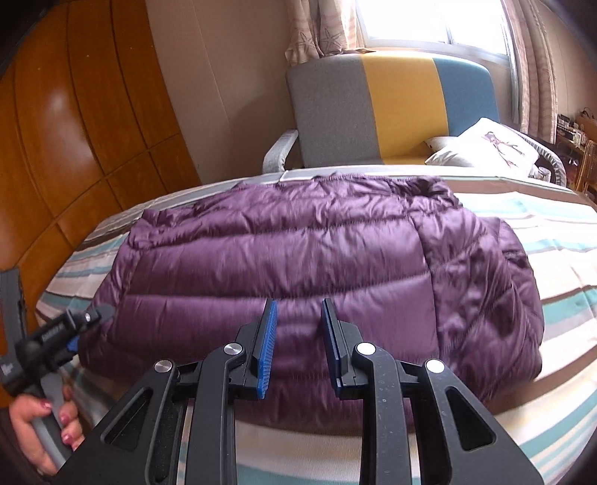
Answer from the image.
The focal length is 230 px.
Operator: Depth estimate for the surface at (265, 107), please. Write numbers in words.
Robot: one hundred twenty-three centimetres
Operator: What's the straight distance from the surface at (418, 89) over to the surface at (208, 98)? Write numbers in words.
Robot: one hundred twenty-nine centimetres
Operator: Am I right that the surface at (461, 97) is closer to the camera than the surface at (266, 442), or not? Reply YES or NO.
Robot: NO
